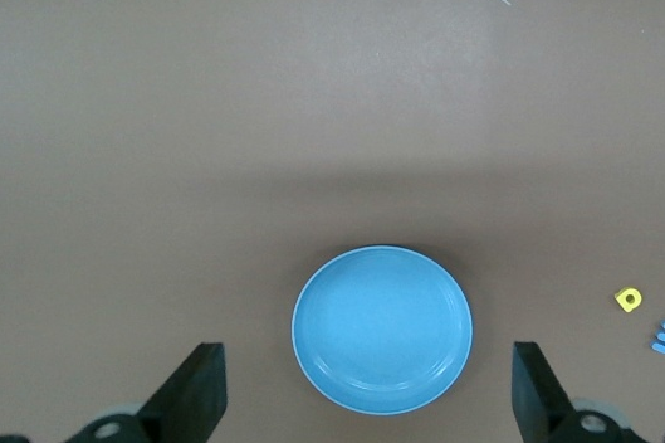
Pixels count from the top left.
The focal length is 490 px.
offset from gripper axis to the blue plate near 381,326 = 13 mm to the left and 150 mm down
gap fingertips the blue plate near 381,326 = 405 mm
